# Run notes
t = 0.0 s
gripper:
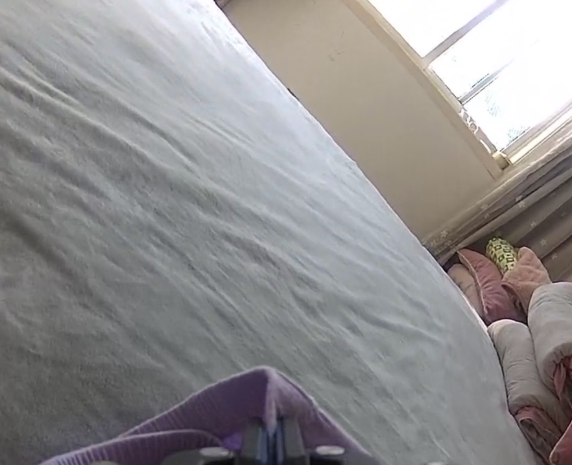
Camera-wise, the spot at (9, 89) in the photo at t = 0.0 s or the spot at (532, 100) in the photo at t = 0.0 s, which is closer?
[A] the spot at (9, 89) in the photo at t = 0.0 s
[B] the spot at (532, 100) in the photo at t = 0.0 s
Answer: [A] the spot at (9, 89) in the photo at t = 0.0 s
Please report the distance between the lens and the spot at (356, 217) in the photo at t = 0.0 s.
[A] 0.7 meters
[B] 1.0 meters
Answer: [B] 1.0 meters
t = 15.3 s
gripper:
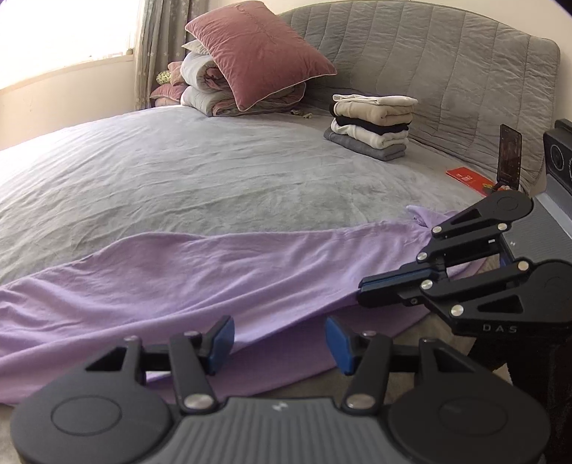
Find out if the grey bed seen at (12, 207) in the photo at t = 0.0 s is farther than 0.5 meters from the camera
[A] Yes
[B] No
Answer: [B] No
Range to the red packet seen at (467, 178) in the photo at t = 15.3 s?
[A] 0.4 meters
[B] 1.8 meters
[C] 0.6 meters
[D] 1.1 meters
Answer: [C] 0.6 meters
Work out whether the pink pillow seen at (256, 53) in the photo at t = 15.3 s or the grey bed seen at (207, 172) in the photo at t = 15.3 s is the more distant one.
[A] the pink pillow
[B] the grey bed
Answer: [A] the pink pillow
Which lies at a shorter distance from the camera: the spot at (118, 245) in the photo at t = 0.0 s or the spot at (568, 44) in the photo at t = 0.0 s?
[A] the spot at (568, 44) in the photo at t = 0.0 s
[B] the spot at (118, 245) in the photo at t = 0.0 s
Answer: [B] the spot at (118, 245) in the photo at t = 0.0 s
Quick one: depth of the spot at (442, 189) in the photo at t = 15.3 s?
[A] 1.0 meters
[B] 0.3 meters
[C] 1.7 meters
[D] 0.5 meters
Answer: [D] 0.5 meters
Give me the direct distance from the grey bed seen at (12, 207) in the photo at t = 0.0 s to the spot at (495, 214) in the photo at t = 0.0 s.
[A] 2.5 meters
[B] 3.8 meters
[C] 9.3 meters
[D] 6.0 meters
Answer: [A] 2.5 meters
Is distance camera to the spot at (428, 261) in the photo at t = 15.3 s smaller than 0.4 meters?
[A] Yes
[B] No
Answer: [A] Yes
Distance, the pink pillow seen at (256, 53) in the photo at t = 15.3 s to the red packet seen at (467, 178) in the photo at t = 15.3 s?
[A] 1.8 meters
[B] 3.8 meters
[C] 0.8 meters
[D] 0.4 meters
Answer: [C] 0.8 meters
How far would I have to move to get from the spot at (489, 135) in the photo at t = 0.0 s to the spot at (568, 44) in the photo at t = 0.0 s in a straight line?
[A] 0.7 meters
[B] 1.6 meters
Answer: [A] 0.7 meters
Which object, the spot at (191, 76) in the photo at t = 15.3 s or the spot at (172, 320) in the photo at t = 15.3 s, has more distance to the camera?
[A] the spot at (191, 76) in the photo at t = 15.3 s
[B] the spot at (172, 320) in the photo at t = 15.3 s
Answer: [A] the spot at (191, 76) in the photo at t = 15.3 s
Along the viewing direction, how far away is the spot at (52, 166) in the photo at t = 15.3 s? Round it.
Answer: 0.5 meters.
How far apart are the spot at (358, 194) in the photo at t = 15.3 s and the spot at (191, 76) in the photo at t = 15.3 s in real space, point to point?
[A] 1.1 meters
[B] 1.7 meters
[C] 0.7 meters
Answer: [A] 1.1 meters
